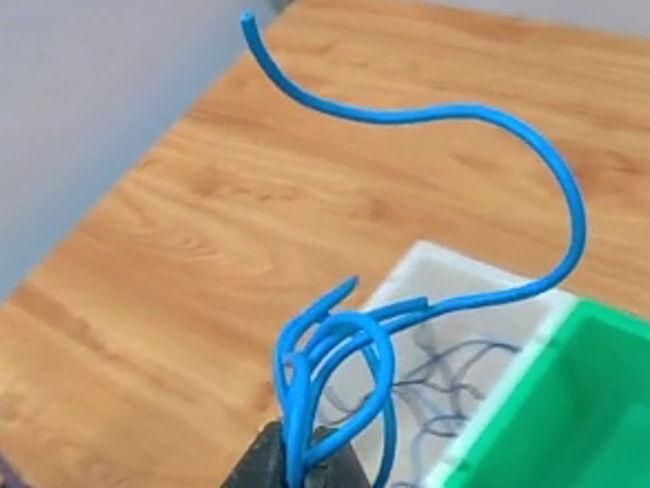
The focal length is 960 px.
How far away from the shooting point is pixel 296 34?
99.5 centimetres

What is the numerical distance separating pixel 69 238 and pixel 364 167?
29.5 centimetres

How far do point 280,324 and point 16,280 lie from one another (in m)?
0.34

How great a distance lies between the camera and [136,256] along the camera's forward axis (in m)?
0.85

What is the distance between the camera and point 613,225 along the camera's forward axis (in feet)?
2.21

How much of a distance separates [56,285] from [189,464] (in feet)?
0.90

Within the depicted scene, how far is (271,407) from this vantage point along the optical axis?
2.231 ft

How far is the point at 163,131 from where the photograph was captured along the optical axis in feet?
3.32

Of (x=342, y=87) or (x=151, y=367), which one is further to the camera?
(x=342, y=87)

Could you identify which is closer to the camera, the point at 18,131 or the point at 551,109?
the point at 551,109

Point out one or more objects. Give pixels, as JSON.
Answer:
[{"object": "blue cable", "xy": [482, 118]}]

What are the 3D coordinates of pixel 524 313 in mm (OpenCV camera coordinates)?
(123, 44, 582)

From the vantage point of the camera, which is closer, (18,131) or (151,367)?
(151,367)

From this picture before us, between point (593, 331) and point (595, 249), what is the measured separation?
0.14 meters

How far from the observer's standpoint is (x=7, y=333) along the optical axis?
2.781 ft

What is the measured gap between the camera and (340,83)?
912 millimetres

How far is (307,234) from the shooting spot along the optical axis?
2.585ft

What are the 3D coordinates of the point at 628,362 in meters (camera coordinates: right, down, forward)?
(0.175, 0.069, 0.540)
